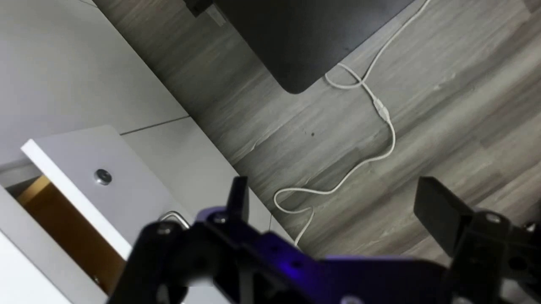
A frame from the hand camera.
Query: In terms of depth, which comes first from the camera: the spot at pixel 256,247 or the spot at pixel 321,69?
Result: the spot at pixel 256,247
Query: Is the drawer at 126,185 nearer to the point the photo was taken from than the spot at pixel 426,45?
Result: yep
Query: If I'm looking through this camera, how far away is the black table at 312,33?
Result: about 15.1 inches
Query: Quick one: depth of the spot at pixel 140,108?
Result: about 30.9 inches
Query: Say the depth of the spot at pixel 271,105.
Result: about 45.2 inches
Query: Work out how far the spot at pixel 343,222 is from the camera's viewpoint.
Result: about 48.9 inches
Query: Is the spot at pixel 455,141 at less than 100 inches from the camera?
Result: yep
